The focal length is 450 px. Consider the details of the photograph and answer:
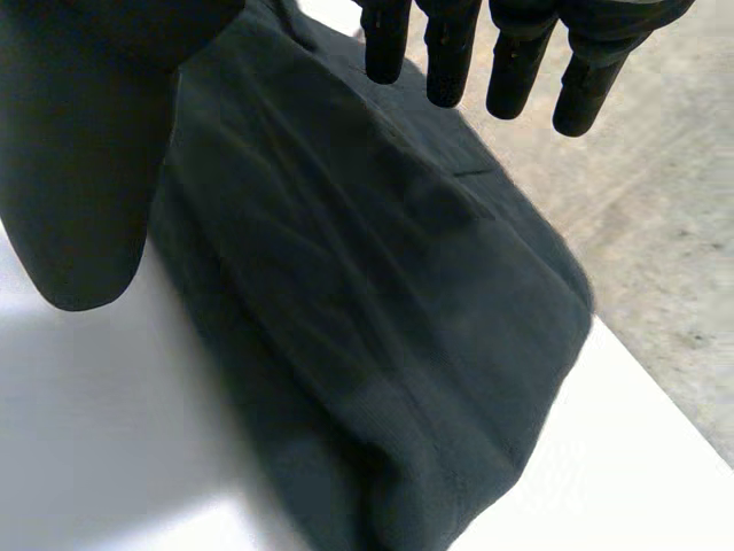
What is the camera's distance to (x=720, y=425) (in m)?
0.559

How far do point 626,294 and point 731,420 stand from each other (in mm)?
190

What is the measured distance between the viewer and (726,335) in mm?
559

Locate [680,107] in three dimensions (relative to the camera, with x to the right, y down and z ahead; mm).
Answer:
(421, -218, 593)

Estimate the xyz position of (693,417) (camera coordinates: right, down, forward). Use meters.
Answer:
(0.425, 0.187, 0.575)

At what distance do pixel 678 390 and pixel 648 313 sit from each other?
104 mm

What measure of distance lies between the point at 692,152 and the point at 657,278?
17.0 centimetres

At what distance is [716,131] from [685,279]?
192 mm

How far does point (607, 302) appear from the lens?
63.6 cm

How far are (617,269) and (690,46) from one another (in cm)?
30.5

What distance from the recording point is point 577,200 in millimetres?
663

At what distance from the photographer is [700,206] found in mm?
579

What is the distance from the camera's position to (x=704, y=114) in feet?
1.898

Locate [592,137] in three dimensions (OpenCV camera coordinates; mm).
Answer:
(334, -196, 654)

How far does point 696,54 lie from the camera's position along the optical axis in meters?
0.585

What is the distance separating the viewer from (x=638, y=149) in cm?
62.0

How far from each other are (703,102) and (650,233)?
17.7 cm

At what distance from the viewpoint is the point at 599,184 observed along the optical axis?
2.124ft
